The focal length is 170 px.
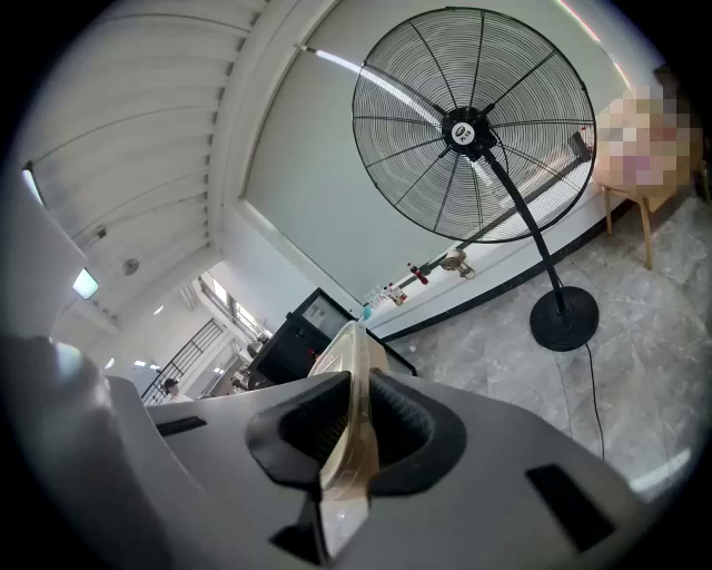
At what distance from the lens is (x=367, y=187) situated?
1371 millimetres

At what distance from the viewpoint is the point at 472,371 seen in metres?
0.954

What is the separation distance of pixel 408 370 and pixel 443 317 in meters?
0.607

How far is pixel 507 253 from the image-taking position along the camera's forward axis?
0.950 meters

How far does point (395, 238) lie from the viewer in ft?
5.117

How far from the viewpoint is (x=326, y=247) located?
1935 millimetres

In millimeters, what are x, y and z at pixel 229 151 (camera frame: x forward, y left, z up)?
(1343, 1474, 1540)

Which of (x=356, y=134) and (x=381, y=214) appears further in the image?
(x=381, y=214)

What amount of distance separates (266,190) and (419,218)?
1998 mm

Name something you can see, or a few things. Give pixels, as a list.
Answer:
- container (359, 406)

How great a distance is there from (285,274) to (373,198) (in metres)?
1.461

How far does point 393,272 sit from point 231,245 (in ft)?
8.182

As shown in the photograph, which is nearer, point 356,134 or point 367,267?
point 356,134

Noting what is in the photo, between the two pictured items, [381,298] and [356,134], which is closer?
[356,134]

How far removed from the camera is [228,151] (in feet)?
4.378

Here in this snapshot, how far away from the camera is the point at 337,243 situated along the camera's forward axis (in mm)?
1842

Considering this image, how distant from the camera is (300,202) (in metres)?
1.694

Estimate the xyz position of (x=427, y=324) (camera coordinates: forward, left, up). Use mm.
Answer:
(1656, -723, -401)
